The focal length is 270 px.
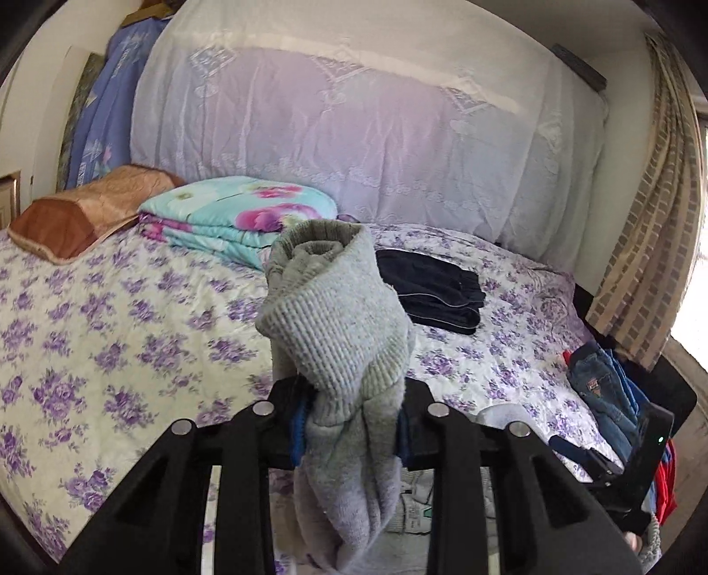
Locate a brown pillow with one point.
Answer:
(84, 212)

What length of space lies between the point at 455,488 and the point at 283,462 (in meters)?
0.046

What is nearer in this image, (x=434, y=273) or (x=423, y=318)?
(x=423, y=318)

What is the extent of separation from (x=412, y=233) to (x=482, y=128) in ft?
1.545

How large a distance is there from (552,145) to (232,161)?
1201mm

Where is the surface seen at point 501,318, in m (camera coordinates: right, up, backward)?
(0.454, -0.080, -0.725)

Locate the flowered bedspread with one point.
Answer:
[111,310]

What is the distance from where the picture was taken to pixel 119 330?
0.259m

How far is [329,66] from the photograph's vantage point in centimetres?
66.9

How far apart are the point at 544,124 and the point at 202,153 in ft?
4.240

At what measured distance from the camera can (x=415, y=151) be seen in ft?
2.624

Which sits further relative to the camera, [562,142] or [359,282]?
[562,142]

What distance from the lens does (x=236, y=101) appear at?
0.692 meters

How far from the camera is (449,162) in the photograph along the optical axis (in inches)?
31.39

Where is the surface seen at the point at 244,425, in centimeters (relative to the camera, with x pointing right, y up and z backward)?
(-3.1, -3.9, -6.8)

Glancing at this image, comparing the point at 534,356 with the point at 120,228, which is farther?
the point at 534,356

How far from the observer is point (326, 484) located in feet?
0.278

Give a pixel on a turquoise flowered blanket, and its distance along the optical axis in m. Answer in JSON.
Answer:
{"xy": [230, 217], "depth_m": 0.512}

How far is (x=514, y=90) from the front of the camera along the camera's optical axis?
0.671m

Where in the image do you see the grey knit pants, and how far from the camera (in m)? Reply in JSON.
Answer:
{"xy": [336, 319], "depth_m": 0.085}

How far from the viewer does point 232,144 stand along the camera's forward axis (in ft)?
2.538
